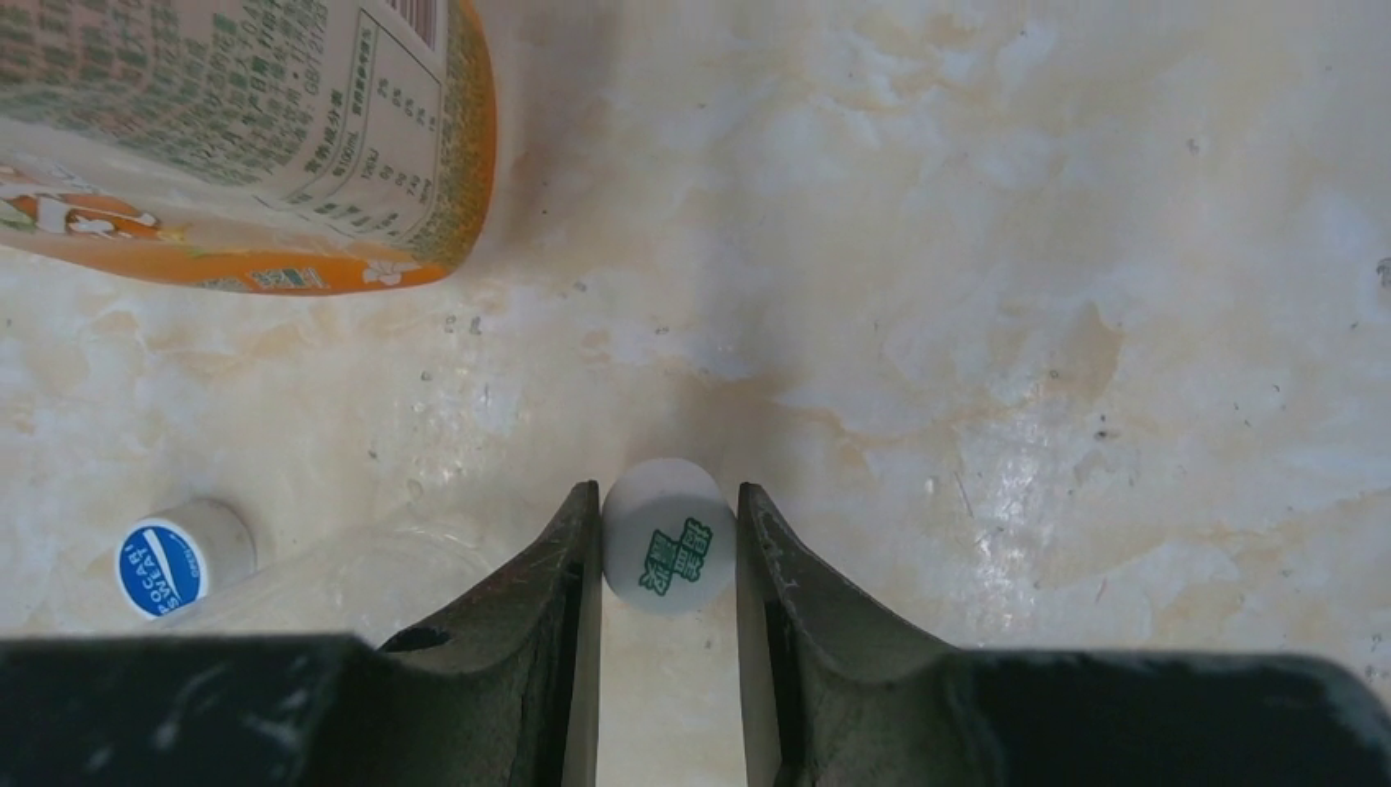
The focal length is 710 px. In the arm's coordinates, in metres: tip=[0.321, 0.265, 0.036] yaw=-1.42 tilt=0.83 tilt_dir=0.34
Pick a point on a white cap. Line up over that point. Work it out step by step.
White cap: at (668, 517)
Where the gripper would land: (677, 495)
Error right in the picture ≈ 0.001 m
Error up in the picture ≈ -0.001 m
Picture right, in the arm's axes = (cos(yaw), sin(yaw)) = (cos(-1.42), sin(-1.42)) = (0.150, -0.989)
Picture up, in the arm's axes = (-sin(yaw), cos(yaw)) = (0.989, 0.150)
Move = error right × picture right + error up × picture up = 0.001 × (0.150, -0.989) + (-0.001) × (0.989, 0.150) = (-0.001, -0.001) m
Goal = tip + move = (0.321, 0.265) + (-0.001, -0.001) = (0.320, 0.264) m
Length of the move = √((-0.001)² + (-0.001)²) = 0.001 m
Already lined up (within 0.02 m)? 0.001 < 0.02, so yes
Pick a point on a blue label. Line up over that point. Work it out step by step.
Blue label: at (161, 573)
Where the gripper would land: (677, 495)
Error right in the picture ≈ -0.137 m
Error up in the picture ≈ -0.027 m
Picture right, in the arm's axes = (cos(yaw), sin(yaw)) = (cos(-1.42), sin(-1.42)) = (0.150, -0.989)
Picture up, in the arm's axes = (-sin(yaw), cos(yaw)) = (0.989, 0.150)
Move = error right × picture right + error up × picture up = -0.137 × (0.150, -0.989) + (-0.027) × (0.989, 0.150) = (-0.047, 0.131) m
Goal = tip + move = (0.321, 0.265) + (-0.047, 0.131) = (0.274, 0.396) m
Length of the move = √((-0.047)² + 0.131²) = 0.139 m
Already lined up (within 0.02 m)? 0.139 ≥ 0.02, so no
